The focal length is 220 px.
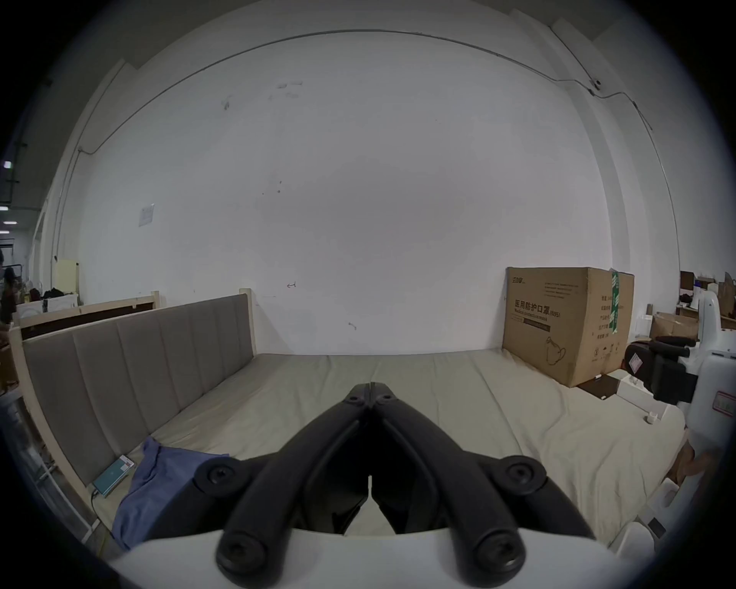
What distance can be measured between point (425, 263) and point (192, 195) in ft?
5.295

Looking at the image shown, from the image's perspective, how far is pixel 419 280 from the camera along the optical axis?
1152mm

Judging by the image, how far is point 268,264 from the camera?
3.714 ft

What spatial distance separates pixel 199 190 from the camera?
1078 mm

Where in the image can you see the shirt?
[160,477]

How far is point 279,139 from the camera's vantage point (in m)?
1.065

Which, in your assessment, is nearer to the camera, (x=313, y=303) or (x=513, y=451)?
(x=513, y=451)

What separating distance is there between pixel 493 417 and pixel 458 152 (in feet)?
4.518

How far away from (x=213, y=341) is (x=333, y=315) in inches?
24.45

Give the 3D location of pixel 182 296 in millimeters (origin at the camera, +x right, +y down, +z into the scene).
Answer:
(-1270, 10, 1136)

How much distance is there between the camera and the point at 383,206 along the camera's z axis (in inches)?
43.90

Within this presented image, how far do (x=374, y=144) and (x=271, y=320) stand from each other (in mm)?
1180

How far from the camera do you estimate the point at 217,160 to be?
106.3 cm

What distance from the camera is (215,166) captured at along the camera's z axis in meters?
1.067

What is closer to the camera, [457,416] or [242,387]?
[457,416]

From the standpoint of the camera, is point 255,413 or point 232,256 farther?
point 232,256

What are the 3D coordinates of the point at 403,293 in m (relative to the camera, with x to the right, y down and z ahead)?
(0.190, -0.013, 1.156)

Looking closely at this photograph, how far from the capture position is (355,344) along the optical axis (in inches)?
46.21
